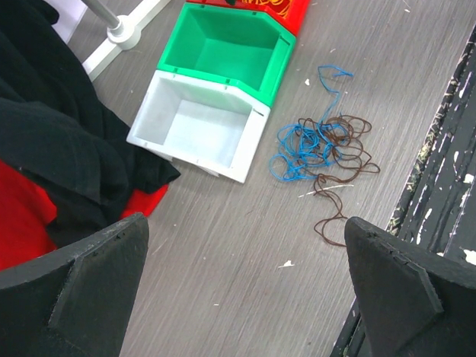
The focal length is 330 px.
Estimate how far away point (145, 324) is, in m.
0.501
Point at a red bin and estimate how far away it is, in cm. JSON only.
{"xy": [287, 11], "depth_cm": 49.4}
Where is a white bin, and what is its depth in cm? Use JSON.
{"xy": [199, 122], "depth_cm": 55.2}
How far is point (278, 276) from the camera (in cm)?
46.4
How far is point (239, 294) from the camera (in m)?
0.474
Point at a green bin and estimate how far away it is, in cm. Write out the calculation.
Position in the image: (229, 47)
Edges: (174, 28), (285, 66)
Span in pixels = sqrt((285 - 174)^2 + (66 - 28)^2) = 117 px
Real span: about 18.3 cm
Distance = focal length * real span / span in pixels = 330 * 18.3 / 117 = 51.6 cm
